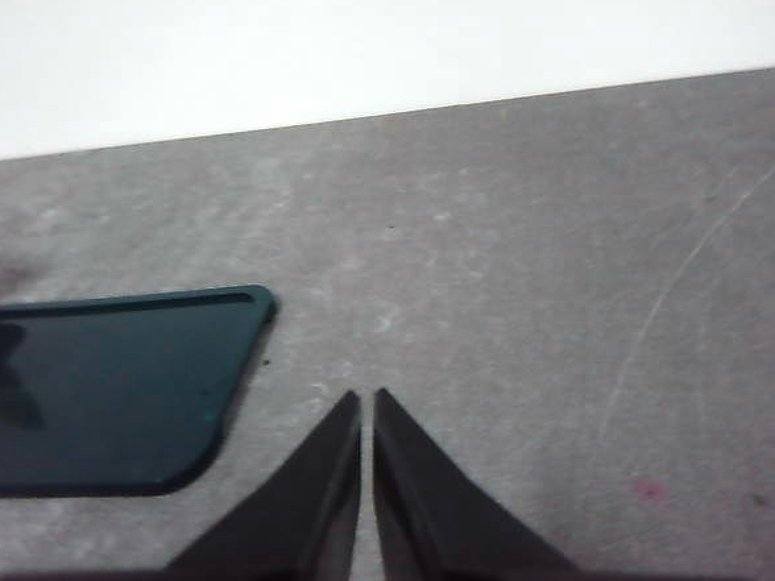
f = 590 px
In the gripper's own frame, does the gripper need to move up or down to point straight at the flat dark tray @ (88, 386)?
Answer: down
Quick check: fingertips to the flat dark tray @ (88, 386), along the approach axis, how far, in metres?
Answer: 0.195
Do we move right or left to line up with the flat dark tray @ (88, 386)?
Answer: left
